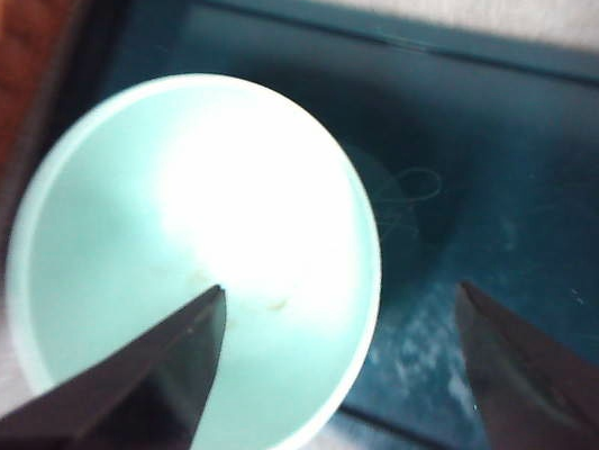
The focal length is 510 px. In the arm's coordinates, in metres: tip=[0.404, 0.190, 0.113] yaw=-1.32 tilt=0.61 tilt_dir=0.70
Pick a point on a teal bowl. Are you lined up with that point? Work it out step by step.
Teal bowl: pixel (196, 182)
Going straight down, the gripper lands at: (365, 295)
Offset right in the picture: about -0.081 m
Offset up in the picture: about 0.041 m
Picture right, in the arm's axes = (cos(yaw), sin(yaw)) = (cos(-1.32), sin(-1.32)) = (0.248, -0.969)
Picture up, in the arm's axes = (-sin(yaw), cos(yaw)) = (0.969, 0.248)
Move = offset right * picture right + offset up * picture up = -0.081 * (0.248, -0.969) + 0.041 * (0.969, 0.248) = (0.020, 0.089) m
New position = tip + move = (0.404, 0.190) + (0.020, 0.089) = (0.424, 0.279) m
Length of the move = sqrt(0.020^2 + 0.089^2) = 0.091 m
Lined up (within 0.02 m)? 0.091 >= 0.02, so no
